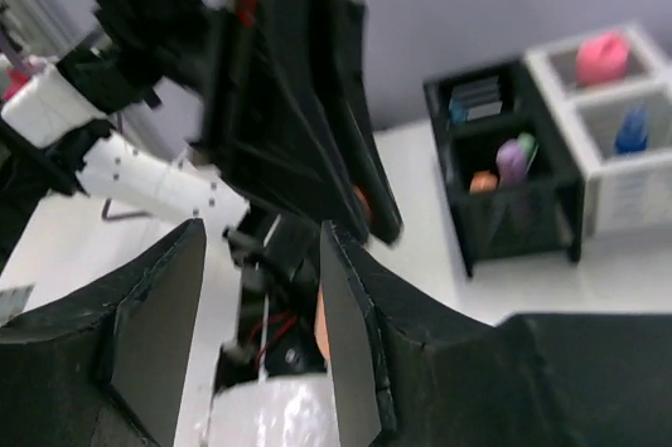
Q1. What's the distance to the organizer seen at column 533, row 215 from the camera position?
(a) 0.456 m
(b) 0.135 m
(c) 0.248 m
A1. a

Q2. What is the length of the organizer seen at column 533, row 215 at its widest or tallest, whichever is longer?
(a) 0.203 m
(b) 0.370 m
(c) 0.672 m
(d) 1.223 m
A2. a

